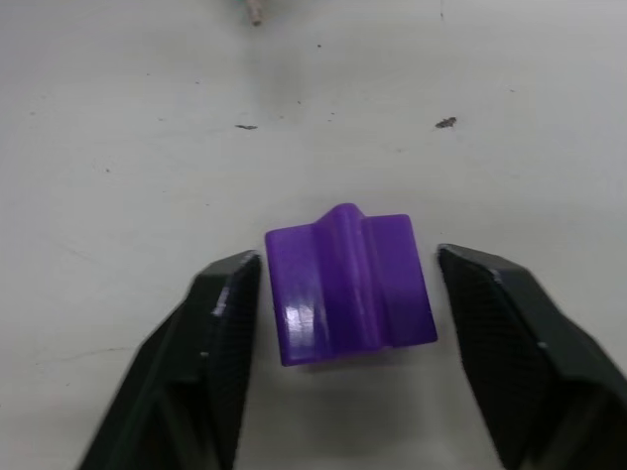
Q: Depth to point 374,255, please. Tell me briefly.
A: The depth of point 374,255 is 9.0 cm.
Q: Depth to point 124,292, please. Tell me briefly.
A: The depth of point 124,292 is 10.0 cm.
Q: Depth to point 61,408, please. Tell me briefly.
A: The depth of point 61,408 is 9.1 cm.
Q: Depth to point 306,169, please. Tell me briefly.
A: The depth of point 306,169 is 11.1 cm.
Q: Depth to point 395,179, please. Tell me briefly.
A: The depth of point 395,179 is 11.1 cm.
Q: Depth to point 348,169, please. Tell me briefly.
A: The depth of point 348,169 is 11.1 cm.
